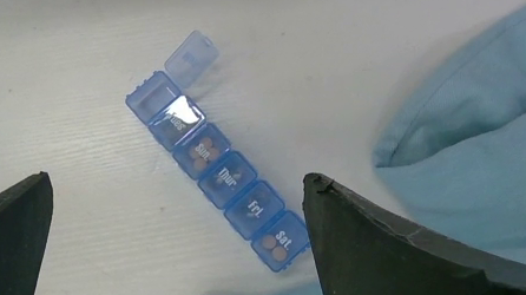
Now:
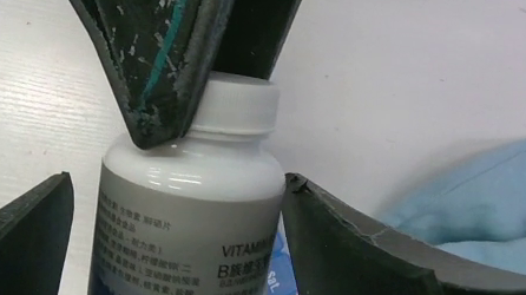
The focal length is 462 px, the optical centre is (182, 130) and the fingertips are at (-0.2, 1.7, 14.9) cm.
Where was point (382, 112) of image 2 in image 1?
[348, 46]
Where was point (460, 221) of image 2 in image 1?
[453, 122]
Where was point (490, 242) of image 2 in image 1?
[486, 133]
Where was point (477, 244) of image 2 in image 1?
[474, 140]
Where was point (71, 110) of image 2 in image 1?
[67, 150]
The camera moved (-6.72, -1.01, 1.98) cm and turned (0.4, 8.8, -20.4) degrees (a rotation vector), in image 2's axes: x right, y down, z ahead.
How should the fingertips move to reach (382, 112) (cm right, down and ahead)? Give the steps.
In image 1: (348, 46)
Lens distortion: small
Without the rotation = (348, 46) rotated by (-0.4, -8.8, 20.4) degrees = (290, 101)
Disparity in x = 290 - 382 = -92 px
Pixels from centre = 290 - 182 = 108 px
Depth = (focal length × move right - pixels from centre × move ahead) / disparity = (462 × (-6.72) - 108 × 1.98) / (-92) = (-3104.64 - 213.84) / (-92) = -3318.48 / (-92) = 36.1 cm
Right of the camera = (x - centre x) × depth / focal length = (382 - 182) × 36.1 / 462 = 15.6 cm
Down from the camera = (y - centre y) × depth / focal length = (112 - 130) × 36.1 / 462 = -1.4 cm
From the fingertips = (right, down, depth) - fingertips = (15.6, -1.4, 36.1) - (-0.2, 1.7, 14.9) = (15.8, -3.1, 21.2) cm
Between the fingers? no
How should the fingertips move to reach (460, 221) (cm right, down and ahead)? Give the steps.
In image 1: (453, 122)
Lens distortion: small
Without the rotation = (453, 122) rotated by (-0.4, -8.8, 20.4) degrees = (353, 202)
Disparity in x = 353 - 460 = -107 px
Pixels from centre = 353 - 182 = 171 px
Depth = (focal length × move right - pixels from centre × move ahead) / disparity = (462 × (-6.72) - 171 × 1.98) / (-107) = (-3104.64 - 338.58) / (-107) = -3443.22 / (-107) = 32.2 cm
Right of the camera ≈ 19.6 cm
Down from the camera ≈ 6.4 cm
From the fingertips = (right, down, depth) - fingertips = (19.6, 6.4, 32.2) - (-0.2, 1.7, 14.9) = (19.8, 4.7, 17.3) cm
Between the fingers? no
